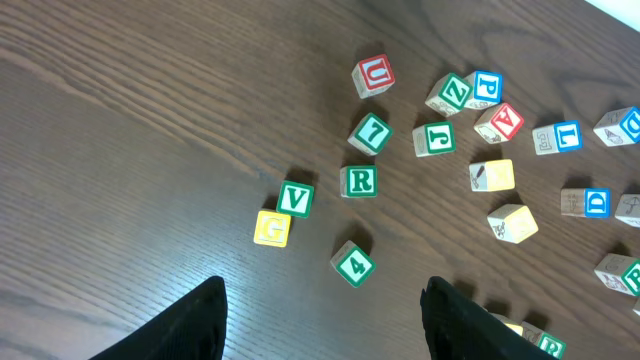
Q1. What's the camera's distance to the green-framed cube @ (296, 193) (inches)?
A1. Approximately 11.9 in

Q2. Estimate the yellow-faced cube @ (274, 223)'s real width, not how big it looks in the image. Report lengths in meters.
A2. Approximately 0.030 m

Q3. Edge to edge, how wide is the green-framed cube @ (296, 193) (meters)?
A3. Approximately 0.031 m

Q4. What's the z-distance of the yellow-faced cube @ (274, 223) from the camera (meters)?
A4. Approximately 0.300 m

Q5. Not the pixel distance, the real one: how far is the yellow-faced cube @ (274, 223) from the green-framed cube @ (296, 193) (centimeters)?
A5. Approximately 3.4 cm

